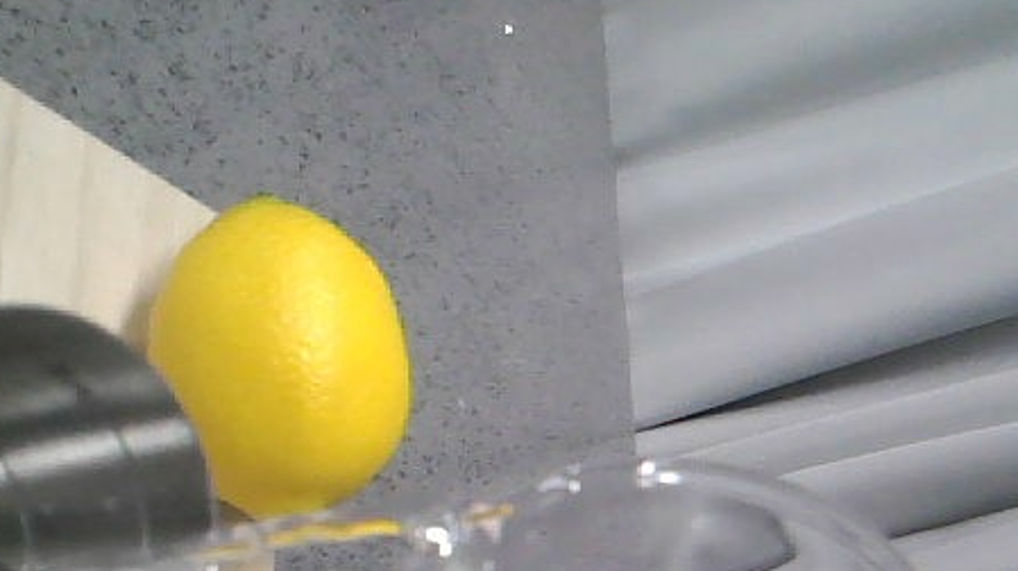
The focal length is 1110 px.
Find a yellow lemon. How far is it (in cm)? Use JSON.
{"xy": [282, 363], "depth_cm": 27.5}
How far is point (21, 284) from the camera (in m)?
0.27
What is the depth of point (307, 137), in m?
0.43
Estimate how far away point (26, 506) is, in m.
0.12
